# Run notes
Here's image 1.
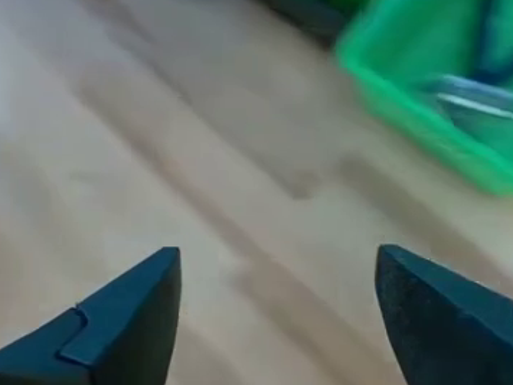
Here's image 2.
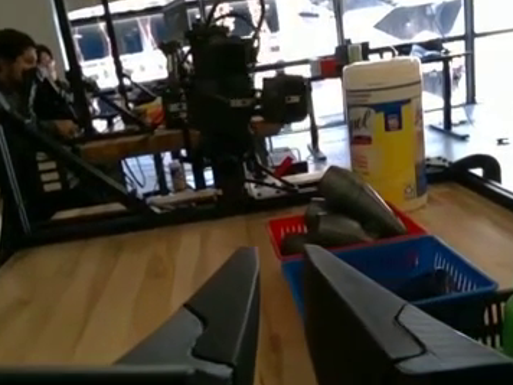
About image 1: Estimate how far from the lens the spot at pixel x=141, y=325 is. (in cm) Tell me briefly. 7.6 centimetres or so.
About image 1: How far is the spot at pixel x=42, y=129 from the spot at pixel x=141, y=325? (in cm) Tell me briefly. 25.0 centimetres
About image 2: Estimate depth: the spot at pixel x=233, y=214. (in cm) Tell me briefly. I'd estimate 77.9 centimetres.
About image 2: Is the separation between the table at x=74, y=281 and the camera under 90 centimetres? yes
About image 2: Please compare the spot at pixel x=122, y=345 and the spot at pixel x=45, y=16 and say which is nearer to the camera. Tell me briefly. The spot at pixel x=122, y=345, I think.
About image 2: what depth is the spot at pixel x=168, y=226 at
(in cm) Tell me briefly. 76.8 centimetres.
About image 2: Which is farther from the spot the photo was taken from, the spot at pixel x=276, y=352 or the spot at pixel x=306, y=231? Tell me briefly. The spot at pixel x=306, y=231 is the more distant one.
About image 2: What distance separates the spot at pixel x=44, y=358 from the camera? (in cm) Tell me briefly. Looks like 44.8 centimetres.
